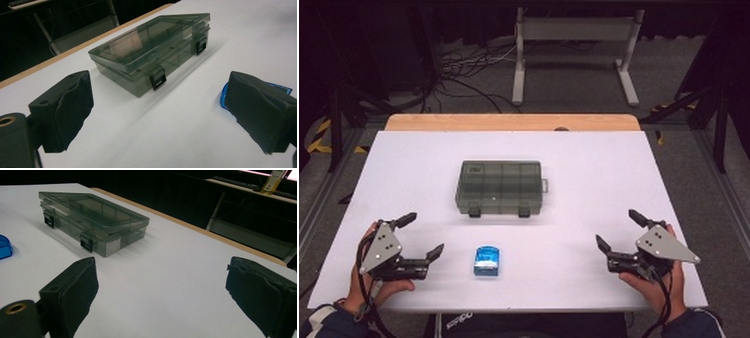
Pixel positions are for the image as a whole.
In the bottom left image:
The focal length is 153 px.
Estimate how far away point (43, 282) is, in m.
0.203
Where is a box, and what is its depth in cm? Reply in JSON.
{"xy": [92, 219], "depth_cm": 25.1}
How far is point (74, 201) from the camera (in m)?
0.365
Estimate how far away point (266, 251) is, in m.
1.548
